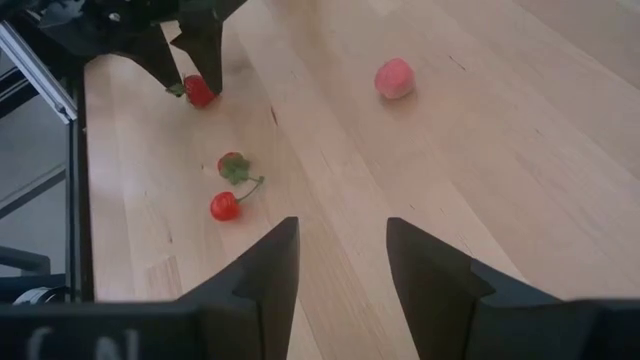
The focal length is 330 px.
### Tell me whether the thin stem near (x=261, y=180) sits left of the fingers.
yes

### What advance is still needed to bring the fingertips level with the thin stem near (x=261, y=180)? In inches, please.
~7.2 in

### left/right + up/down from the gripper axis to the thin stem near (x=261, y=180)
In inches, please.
2.6 in to the left / 1.9 in down

